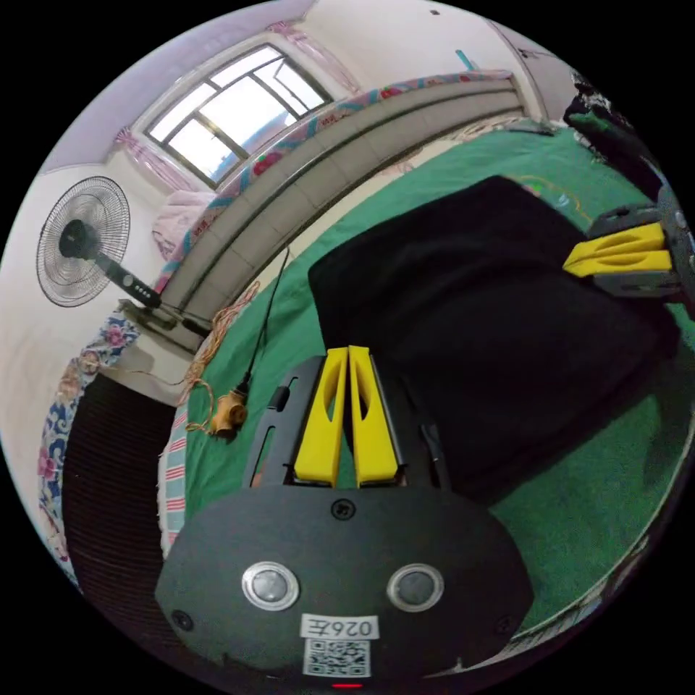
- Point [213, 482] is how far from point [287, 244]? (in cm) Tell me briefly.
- ~113.3 cm
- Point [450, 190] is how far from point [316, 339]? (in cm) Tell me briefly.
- ~41.8 cm
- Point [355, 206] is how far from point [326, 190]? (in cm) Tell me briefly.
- ~66.9 cm
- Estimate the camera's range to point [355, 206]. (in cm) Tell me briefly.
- About 49.3 cm from the camera.
